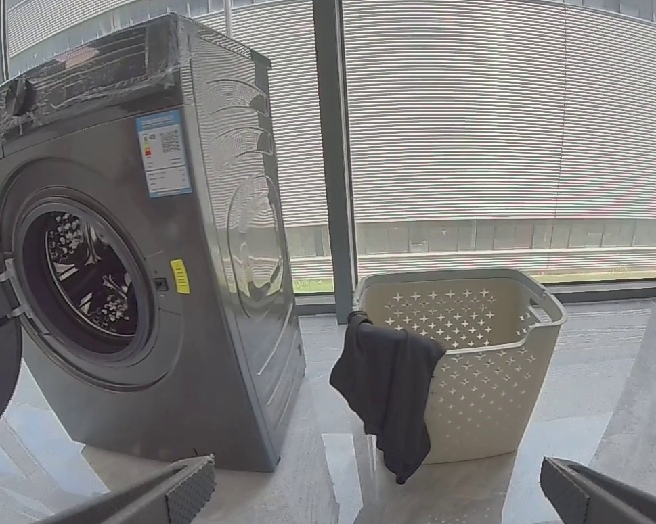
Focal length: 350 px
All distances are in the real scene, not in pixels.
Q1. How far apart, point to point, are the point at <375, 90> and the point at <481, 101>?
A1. I'd say 358mm.

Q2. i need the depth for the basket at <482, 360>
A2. About 537mm.

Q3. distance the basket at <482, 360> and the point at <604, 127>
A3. Around 1107mm, point to point.

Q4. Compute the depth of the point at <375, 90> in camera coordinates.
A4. Looks like 1090mm.

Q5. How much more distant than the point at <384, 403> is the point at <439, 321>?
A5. I'd say 252mm.

